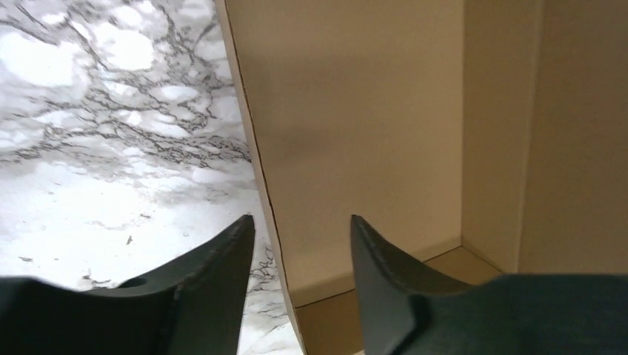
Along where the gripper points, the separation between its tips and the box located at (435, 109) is 13 centimeters.
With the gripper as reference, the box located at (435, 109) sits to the right.
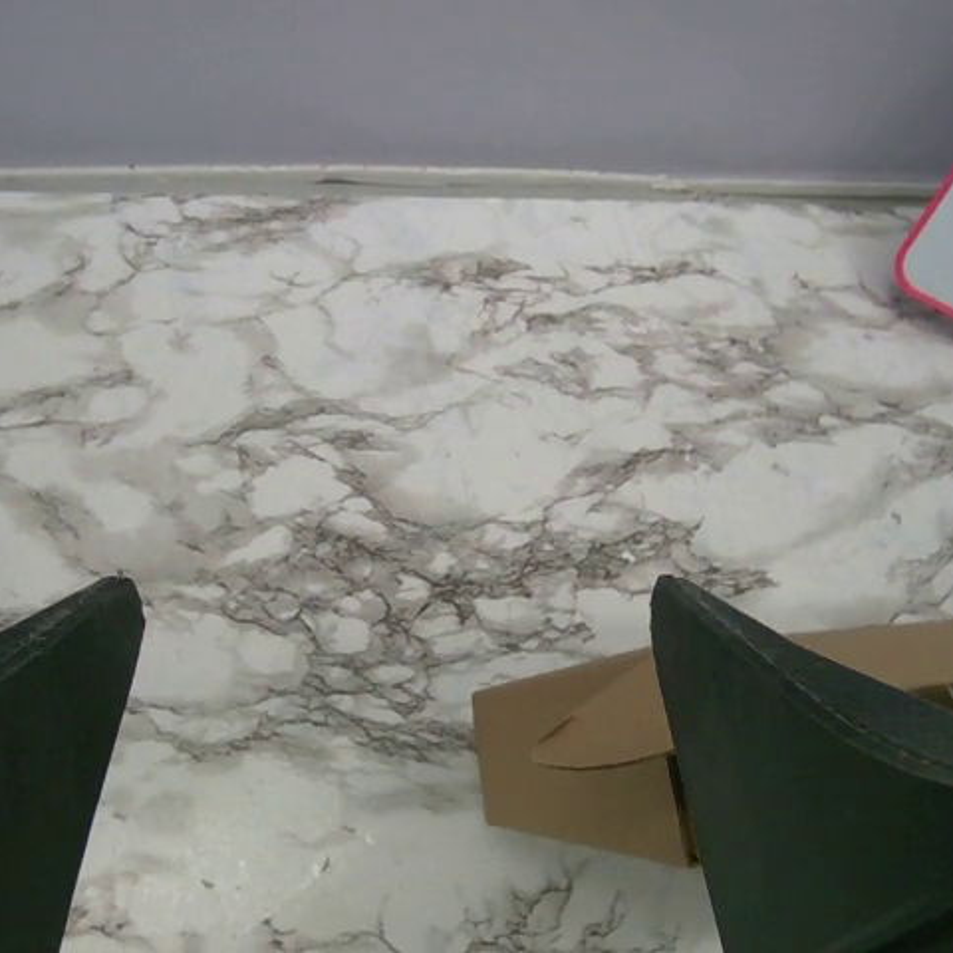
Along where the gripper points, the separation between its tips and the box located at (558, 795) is 5 centimeters.
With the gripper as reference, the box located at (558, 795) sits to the right.
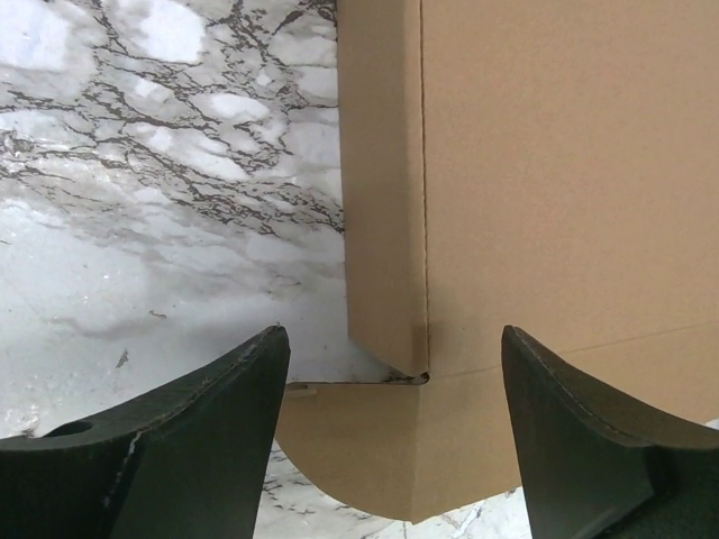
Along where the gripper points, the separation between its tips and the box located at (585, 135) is 8 centimeters.
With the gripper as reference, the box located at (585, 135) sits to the right.
